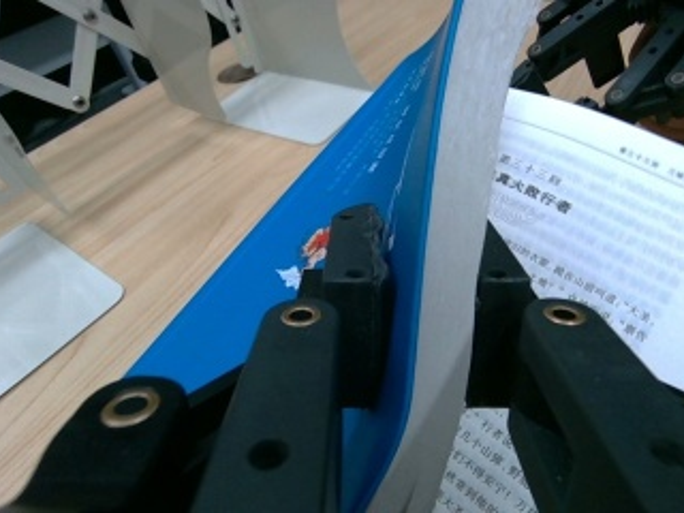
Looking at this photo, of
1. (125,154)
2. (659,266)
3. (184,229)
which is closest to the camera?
(659,266)

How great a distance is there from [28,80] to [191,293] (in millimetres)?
196

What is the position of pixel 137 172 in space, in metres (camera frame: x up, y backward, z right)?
(0.067, -0.381, -0.161)

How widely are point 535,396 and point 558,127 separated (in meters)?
0.134

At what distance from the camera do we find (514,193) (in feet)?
0.561

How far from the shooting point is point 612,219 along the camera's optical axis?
15.6cm

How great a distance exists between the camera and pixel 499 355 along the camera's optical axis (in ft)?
0.276

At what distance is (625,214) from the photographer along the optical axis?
0.155 m

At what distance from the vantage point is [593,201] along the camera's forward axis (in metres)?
0.160

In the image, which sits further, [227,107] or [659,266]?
[227,107]

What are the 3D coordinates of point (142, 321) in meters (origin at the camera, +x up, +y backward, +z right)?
(-0.037, -0.269, -0.111)

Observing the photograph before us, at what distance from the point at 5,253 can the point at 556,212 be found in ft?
1.157

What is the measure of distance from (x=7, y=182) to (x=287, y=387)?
0.346m

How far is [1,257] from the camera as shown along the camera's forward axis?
0.331 m

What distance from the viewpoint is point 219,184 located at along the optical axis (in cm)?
34.8

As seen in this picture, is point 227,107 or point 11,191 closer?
point 11,191

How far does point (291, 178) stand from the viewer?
1.109ft
